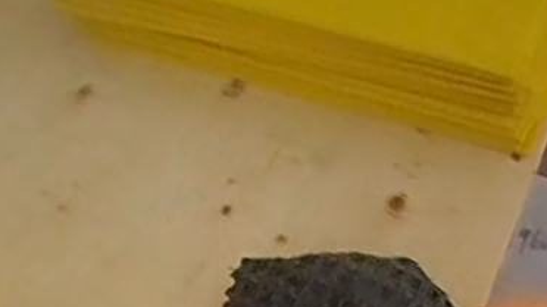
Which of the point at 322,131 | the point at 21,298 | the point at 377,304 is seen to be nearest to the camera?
the point at 377,304

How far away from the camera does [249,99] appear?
617 millimetres

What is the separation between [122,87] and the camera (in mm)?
651

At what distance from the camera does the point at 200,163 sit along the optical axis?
58.6 cm

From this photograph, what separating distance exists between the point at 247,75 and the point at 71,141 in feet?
0.445

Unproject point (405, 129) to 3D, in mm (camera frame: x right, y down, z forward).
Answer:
(90, -16, 584)

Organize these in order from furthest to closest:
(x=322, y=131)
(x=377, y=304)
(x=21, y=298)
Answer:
(x=322, y=131)
(x=21, y=298)
(x=377, y=304)

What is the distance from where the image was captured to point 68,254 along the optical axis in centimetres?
55.1

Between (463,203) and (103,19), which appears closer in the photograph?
(463,203)

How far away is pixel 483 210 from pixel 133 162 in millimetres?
239

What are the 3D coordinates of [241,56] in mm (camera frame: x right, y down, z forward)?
(-23, -70, 617)

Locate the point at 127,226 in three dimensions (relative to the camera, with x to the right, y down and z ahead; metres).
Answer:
(-0.094, 0.047, 0.562)

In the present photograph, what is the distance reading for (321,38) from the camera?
1.844ft

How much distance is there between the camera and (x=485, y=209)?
20.81 inches

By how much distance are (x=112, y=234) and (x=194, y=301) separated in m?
0.079

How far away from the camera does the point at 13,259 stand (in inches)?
21.82

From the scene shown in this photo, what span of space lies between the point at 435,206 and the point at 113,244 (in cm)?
20.6

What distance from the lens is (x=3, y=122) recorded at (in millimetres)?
642

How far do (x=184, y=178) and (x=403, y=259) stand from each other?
16.4 cm

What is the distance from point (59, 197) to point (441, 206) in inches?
10.05

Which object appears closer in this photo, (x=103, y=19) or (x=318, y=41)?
(x=318, y=41)

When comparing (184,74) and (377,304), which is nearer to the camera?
(377,304)

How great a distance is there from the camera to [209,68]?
643 mm
